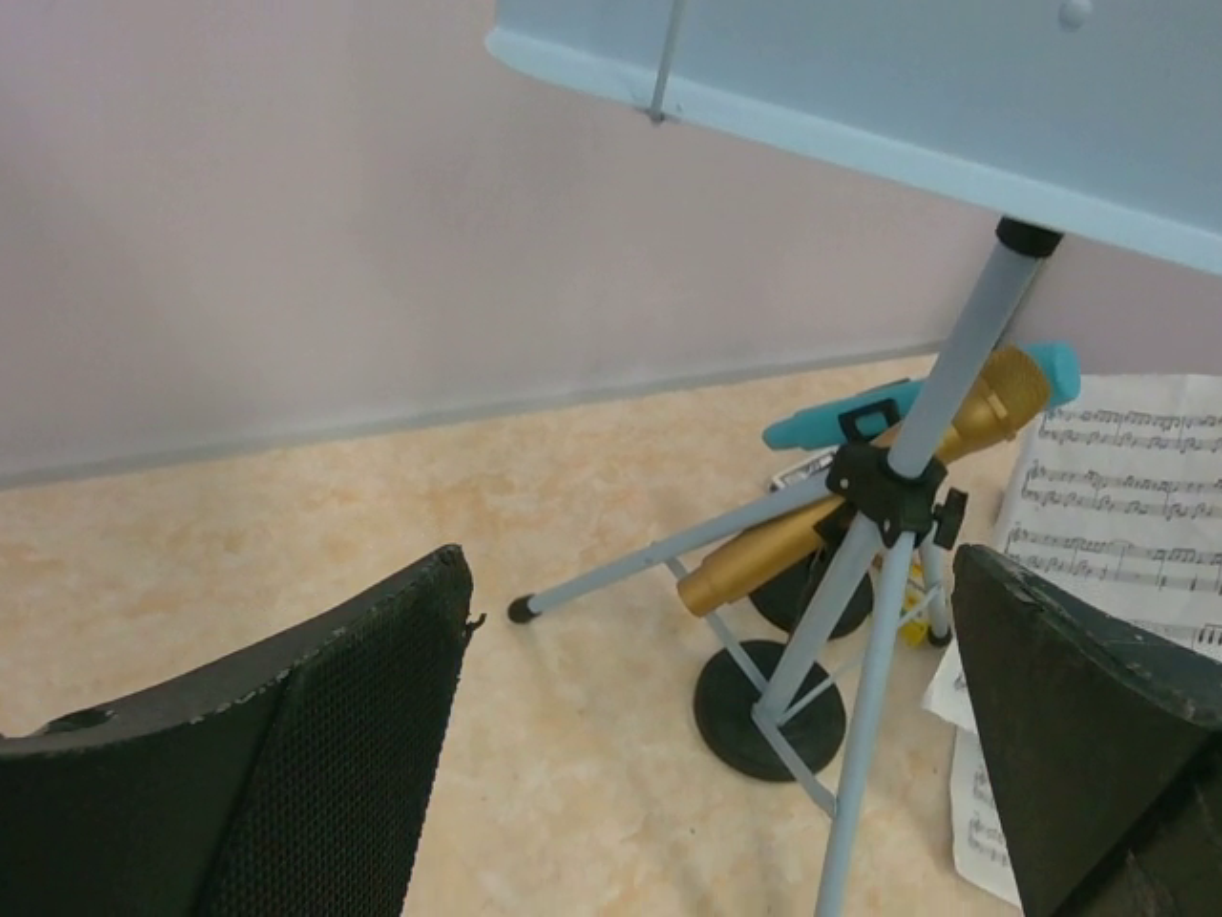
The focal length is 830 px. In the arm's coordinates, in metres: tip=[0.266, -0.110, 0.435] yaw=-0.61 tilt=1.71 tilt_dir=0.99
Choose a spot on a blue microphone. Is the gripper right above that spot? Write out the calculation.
Blue microphone: pixel (852, 419)
Going straight down, the gripper lands: below the image
Gap right in the image ≈ 0.147 m
Gap up in the image ≈ 0.349 m
Image right, in the arm's axes = (cos(yaw), sin(yaw)) = (cos(-0.61), sin(-0.61)) = (0.820, -0.573)
Image up, in the arm's axes = (-sin(yaw), cos(yaw)) = (0.573, 0.820)
Move = gap right × image right + gap up × image up = 0.147 × (0.820, -0.573) + 0.349 × (0.573, 0.820) = (0.321, 0.202) m
Goal = tip + move = (0.266, -0.110) + (0.321, 0.202) = (0.587, 0.092) m
Length of the move = √(0.321² + 0.202²) = 0.379 m
Lined up (within 0.02 m)? 0.379 ≥ 0.02, so no
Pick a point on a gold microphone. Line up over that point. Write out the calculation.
Gold microphone: pixel (1011, 392)
Going straight down, the gripper lands: below the image
Gap right in the image ≈ 0.181 m
Gap up in the image ≈ 0.245 m
Image right, in the arm's axes = (cos(yaw), sin(yaw)) = (cos(-0.61), sin(-0.61)) = (0.820, -0.573)
Image up, in the arm's axes = (-sin(yaw), cos(yaw)) = (0.573, 0.820)
Move = gap right × image right + gap up × image up = 0.181 × (0.820, -0.573) + 0.245 × (0.573, 0.820) = (0.289, 0.097) m
Goal = tip + move = (0.266, -0.110) + (0.289, 0.097) = (0.555, -0.013) m
Length of the move = √(0.289² + 0.097²) = 0.305 m
Already lined up (within 0.02 m)? 0.305 ≥ 0.02, so no
